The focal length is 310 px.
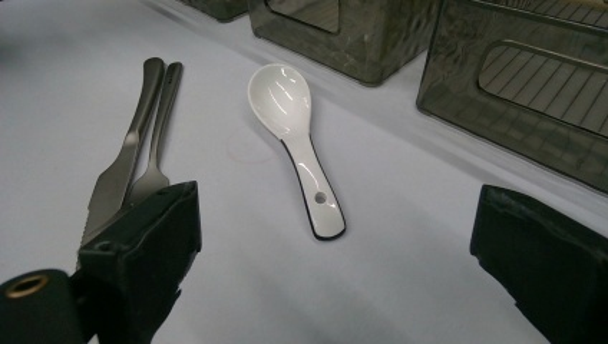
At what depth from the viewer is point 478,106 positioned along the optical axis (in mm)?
186

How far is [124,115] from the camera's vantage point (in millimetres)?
236

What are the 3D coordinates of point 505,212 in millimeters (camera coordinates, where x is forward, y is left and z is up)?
(70, -46, -9)

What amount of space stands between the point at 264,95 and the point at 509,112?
151 mm

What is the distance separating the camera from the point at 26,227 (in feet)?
0.572

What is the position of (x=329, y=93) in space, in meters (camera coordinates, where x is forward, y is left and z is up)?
(0.236, -0.019, 0.059)

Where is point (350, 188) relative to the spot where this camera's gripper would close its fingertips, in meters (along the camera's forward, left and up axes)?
(0.065, -0.018, -0.003)

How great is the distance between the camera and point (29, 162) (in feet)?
0.686

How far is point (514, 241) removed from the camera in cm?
6.9

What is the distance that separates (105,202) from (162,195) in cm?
12.5

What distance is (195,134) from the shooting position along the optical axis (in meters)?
0.216

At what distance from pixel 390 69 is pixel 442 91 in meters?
0.053

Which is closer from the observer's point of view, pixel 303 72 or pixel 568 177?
pixel 568 177

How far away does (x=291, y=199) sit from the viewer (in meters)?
0.175

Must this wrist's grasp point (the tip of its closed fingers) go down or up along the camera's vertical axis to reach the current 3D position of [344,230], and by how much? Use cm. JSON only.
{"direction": "down", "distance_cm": 2.3}

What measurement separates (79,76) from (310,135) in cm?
22.6

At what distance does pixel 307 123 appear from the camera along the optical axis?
20.4 centimetres

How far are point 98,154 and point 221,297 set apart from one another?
14.1 centimetres

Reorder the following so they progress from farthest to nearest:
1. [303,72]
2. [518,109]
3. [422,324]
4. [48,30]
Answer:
[48,30]
[303,72]
[518,109]
[422,324]

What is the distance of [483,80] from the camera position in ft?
0.766

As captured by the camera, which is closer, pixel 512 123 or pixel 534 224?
pixel 534 224

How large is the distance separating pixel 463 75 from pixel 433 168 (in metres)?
0.057

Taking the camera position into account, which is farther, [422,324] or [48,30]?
[48,30]

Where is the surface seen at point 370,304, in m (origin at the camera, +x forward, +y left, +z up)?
(0.136, -0.029, -0.058)

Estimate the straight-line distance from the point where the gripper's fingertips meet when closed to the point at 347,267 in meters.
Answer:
0.053

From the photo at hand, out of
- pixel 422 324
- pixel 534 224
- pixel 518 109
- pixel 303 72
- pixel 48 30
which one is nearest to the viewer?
pixel 534 224

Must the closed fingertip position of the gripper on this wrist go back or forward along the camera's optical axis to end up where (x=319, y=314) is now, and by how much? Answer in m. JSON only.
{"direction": "forward", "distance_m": 0.022}
